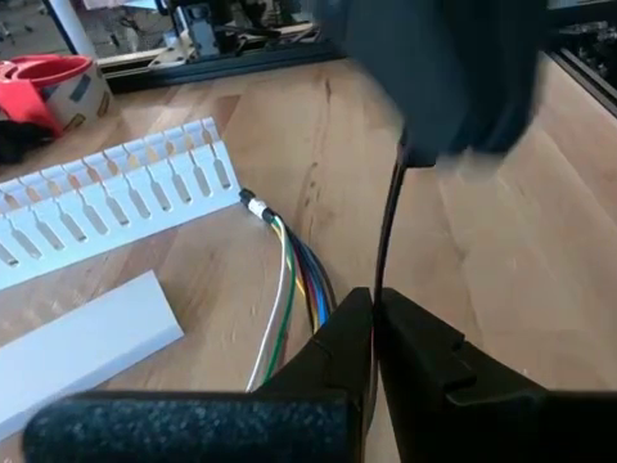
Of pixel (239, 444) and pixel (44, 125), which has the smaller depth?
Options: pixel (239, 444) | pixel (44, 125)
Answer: pixel (239, 444)
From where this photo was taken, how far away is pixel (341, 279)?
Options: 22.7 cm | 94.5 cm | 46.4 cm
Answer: 22.7 cm
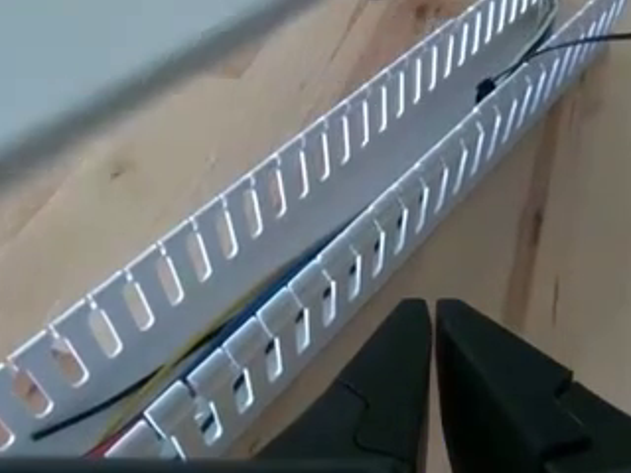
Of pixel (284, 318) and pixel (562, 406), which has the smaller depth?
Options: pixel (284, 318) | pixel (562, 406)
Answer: pixel (562, 406)
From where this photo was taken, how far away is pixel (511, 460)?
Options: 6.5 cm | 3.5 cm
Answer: 6.5 cm
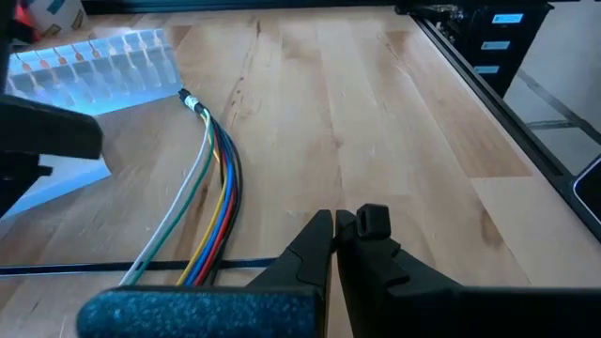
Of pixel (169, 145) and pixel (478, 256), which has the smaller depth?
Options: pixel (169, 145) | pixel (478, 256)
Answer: pixel (478, 256)
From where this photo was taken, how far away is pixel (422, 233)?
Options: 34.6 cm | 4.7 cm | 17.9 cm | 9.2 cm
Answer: 17.9 cm
